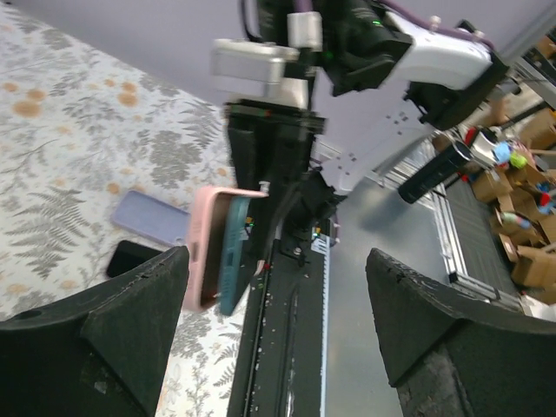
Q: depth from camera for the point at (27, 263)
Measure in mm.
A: 465 mm
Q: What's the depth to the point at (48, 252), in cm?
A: 49 cm
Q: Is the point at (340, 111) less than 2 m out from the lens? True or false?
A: true
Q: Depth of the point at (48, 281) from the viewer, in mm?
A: 466 mm
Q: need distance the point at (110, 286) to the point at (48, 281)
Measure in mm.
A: 466 mm
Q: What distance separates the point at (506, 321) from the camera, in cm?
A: 7 cm
